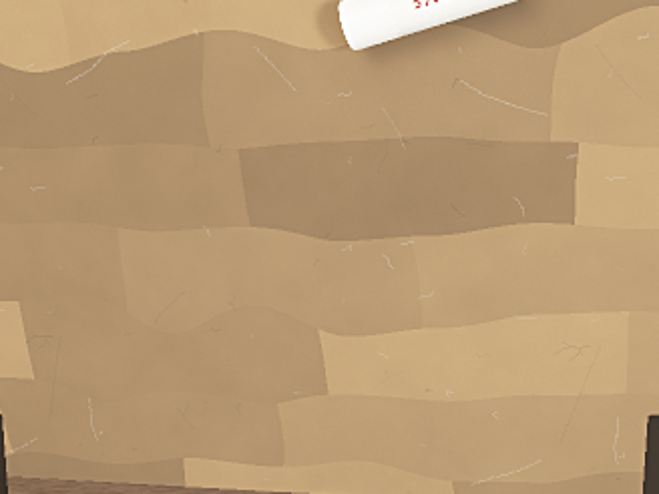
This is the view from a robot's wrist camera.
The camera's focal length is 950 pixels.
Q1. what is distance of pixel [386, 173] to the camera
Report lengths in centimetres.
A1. 42.6 cm, roughly.

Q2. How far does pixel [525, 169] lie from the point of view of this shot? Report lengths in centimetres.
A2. 41.4 cm, roughly.

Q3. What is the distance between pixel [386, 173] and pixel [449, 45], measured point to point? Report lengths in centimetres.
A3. Roughly 6.4 cm.

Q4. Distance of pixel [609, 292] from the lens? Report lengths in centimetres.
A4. Maybe 43.1 cm.

